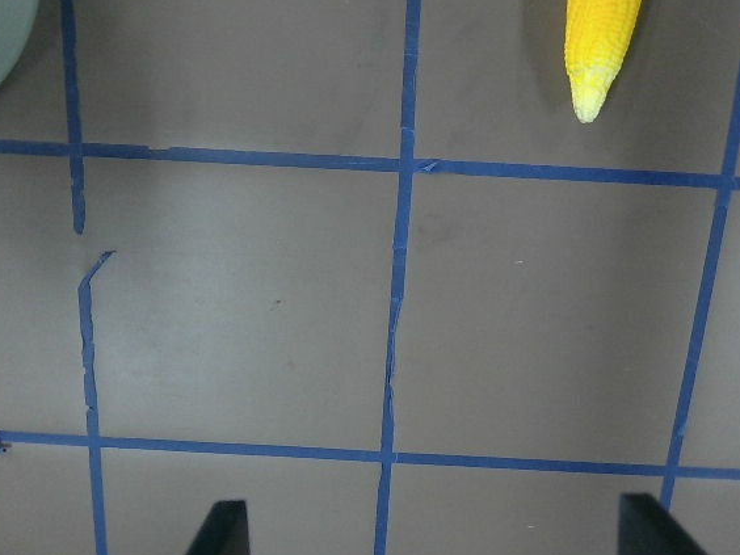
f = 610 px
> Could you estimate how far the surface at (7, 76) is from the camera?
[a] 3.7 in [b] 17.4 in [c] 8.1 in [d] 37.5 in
[b] 17.4 in
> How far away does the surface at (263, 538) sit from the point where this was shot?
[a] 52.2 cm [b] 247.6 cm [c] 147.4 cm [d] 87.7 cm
[a] 52.2 cm
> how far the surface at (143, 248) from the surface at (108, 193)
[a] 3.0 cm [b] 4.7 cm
[b] 4.7 cm
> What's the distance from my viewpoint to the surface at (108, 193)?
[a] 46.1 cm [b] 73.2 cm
[a] 46.1 cm
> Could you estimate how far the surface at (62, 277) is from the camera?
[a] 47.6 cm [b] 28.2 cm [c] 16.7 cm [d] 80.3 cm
[a] 47.6 cm
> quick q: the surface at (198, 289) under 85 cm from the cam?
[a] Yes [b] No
[a] Yes
